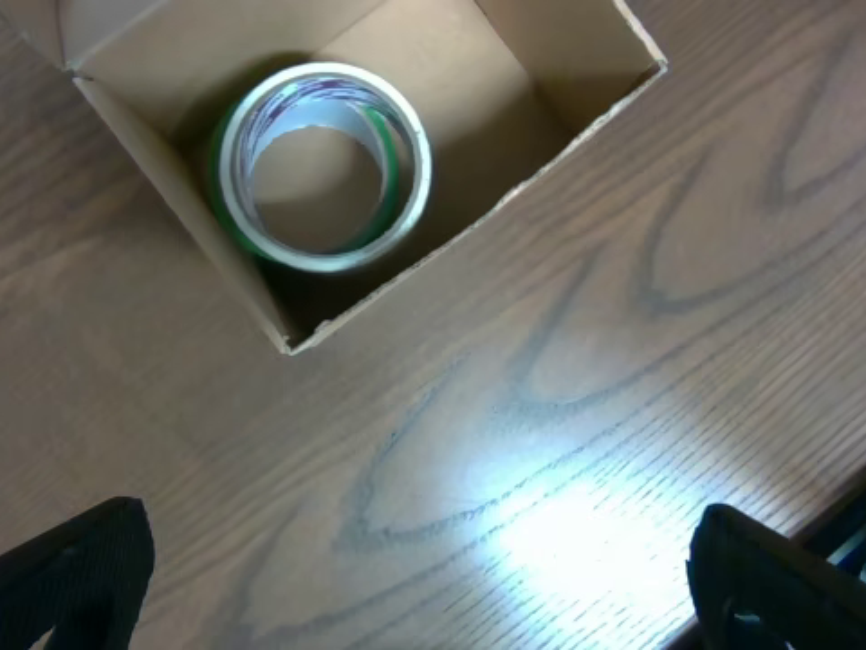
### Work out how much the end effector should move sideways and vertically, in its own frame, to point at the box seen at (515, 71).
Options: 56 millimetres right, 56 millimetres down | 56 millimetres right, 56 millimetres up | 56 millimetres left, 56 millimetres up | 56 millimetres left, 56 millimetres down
56 millimetres right, 56 millimetres up

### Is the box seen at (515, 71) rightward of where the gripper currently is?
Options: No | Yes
Yes

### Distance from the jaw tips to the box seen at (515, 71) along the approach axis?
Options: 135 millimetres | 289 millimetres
289 millimetres

